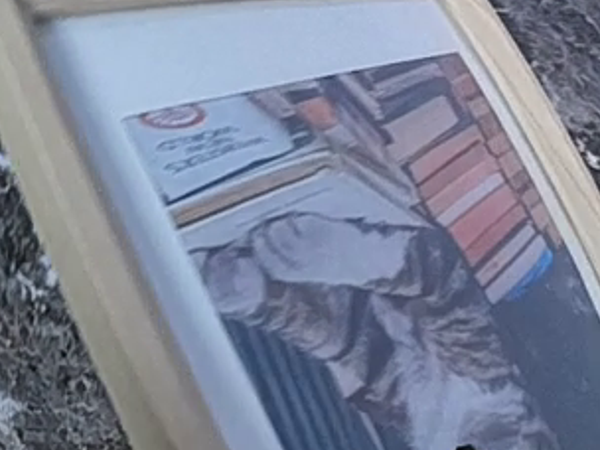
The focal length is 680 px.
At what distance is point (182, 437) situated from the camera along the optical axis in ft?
0.656

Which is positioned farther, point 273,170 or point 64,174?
point 273,170

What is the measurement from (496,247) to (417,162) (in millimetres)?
66

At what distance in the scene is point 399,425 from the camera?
0.271 m

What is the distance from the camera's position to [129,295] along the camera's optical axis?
0.203 m

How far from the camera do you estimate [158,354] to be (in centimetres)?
20.4

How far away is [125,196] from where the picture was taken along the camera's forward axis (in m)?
0.230

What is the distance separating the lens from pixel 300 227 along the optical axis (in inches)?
10.82

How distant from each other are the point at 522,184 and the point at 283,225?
17.0cm

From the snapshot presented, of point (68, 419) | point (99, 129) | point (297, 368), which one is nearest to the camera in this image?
point (99, 129)

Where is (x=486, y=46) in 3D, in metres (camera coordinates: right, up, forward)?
(0.120, 0.108, 0.405)

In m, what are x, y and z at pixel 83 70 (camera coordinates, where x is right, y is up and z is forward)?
(-0.078, 0.056, 0.231)

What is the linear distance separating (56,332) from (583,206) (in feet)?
1.049

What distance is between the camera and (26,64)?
19.8 centimetres

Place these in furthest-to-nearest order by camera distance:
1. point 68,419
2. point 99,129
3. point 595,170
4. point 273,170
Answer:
point 595,170 → point 68,419 → point 273,170 → point 99,129

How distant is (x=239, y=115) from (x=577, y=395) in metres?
0.244

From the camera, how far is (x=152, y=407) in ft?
0.648

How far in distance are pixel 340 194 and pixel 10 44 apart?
0.153 m

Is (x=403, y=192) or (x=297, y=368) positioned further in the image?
(x=403, y=192)

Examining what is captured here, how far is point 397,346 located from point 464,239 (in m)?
0.076

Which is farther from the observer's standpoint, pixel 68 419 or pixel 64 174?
pixel 68 419

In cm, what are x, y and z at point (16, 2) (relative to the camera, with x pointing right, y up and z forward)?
(-9.4, 7.5, 20.5)

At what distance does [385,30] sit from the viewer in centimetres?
35.2
